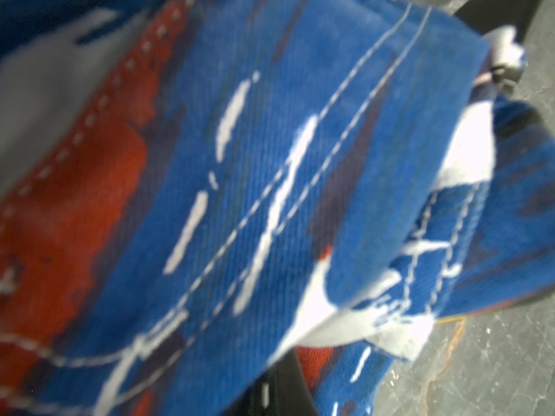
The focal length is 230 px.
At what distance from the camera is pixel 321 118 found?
0.06m

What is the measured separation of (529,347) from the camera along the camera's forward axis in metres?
0.17

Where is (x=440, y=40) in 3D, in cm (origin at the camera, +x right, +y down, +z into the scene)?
(4.2, -4.1, 6.3)

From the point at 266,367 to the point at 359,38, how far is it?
8.4 centimetres

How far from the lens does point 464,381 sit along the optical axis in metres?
0.14

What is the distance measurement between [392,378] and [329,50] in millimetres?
145

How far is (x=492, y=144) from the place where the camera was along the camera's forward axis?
0.216 ft

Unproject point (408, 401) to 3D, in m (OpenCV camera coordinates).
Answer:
(0.068, 0.095, 0.129)

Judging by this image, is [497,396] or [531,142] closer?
[531,142]

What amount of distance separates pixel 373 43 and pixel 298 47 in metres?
0.02

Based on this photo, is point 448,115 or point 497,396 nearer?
point 448,115

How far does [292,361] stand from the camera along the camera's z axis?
0.07m

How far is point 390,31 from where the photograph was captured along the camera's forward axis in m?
0.06

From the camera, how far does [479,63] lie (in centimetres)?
6.2

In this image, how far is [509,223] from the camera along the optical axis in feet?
0.21

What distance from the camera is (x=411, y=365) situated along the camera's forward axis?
131mm

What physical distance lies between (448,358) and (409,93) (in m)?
0.15

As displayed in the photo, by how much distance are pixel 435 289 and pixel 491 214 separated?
0.077 ft

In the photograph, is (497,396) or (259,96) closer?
(259,96)

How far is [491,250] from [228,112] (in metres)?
0.07

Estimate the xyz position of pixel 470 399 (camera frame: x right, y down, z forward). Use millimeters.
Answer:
(110, 104, 145)
